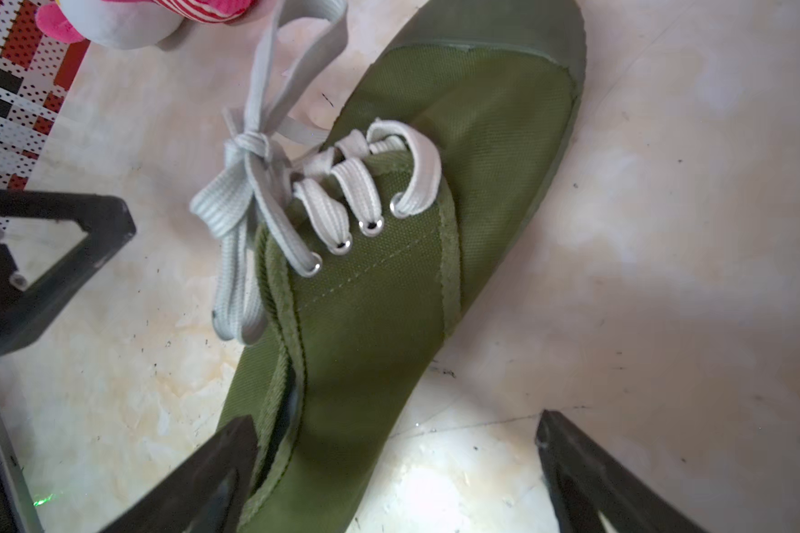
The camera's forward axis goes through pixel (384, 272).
**Could you work out the 3D offset from the gripper's fingertips to the shoe? Three numbers please, in inches, along the camera axes: x forward, y left, z up.**
(0.3, 0.7, 1.6)

**What are the camera-frame x, y, z coordinates of the plush toy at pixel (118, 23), in inches? The axes are x forward, y left, z up.**
(9.3, 8.3, 6.9)

